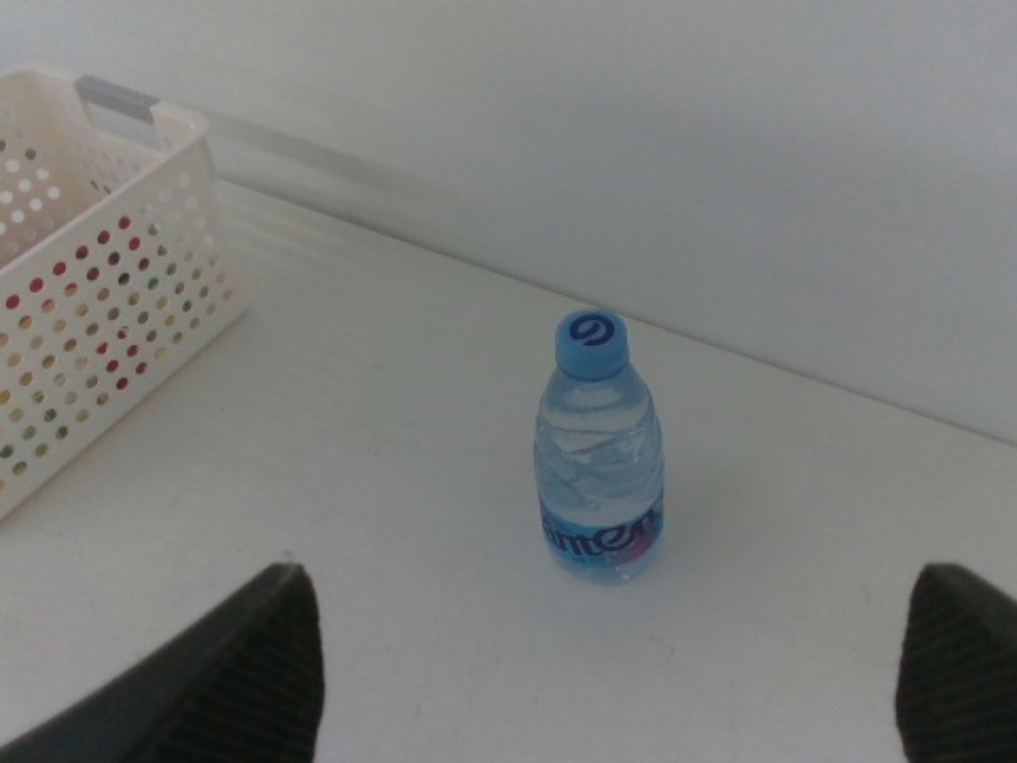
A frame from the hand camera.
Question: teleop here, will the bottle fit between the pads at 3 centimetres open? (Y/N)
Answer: N.

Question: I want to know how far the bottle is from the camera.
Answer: 42.5 centimetres.

